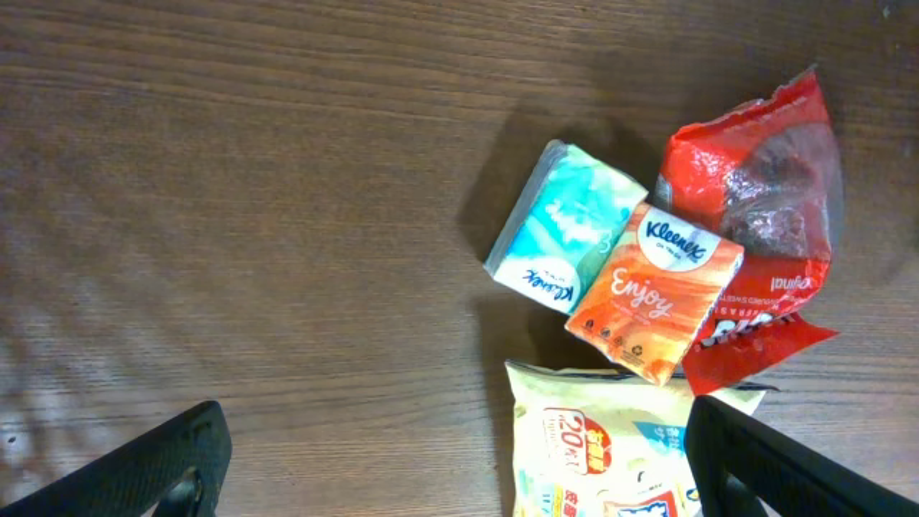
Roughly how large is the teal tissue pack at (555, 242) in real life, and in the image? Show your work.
Actual size: about 7.3 cm
Endpoints: (527, 294), (600, 163)
Apparent size = sqrt((600 - 527)^2 + (294 - 163)^2) = 150 px
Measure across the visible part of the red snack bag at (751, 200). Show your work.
Actual size: about 13.0 cm
Endpoints: (736, 107), (777, 361)
Apparent size = sqrt((777 - 736)^2 + (361 - 107)^2) = 257 px
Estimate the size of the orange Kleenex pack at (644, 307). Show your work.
Actual size: about 7.3 cm
Endpoints: (613, 359), (694, 227)
Apparent size = sqrt((694 - 613)^2 + (359 - 227)^2) = 155 px
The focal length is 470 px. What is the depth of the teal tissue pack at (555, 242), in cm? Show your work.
Depth = focal length * actual size / apparent size = 470 * 7.3 / 150 = 22.9 cm
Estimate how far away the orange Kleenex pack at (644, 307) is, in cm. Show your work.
Depth = focal length * actual size / apparent size = 470 * 7.3 / 155 = 22.1 cm
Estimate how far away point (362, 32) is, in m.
0.22
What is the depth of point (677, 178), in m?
0.22
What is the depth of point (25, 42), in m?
0.20
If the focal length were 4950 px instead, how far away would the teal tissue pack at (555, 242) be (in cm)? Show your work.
Depth = focal length * actual size / apparent size = 4950 * 7.3 / 150 = 240.9 cm
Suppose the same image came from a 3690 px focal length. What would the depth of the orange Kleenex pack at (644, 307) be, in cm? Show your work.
Depth = focal length * actual size / apparent size = 3690 * 7.3 / 155 = 173.8 cm
